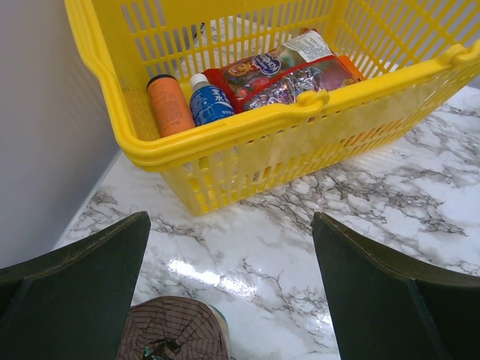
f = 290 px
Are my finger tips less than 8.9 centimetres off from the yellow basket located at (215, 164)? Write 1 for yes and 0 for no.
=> 0
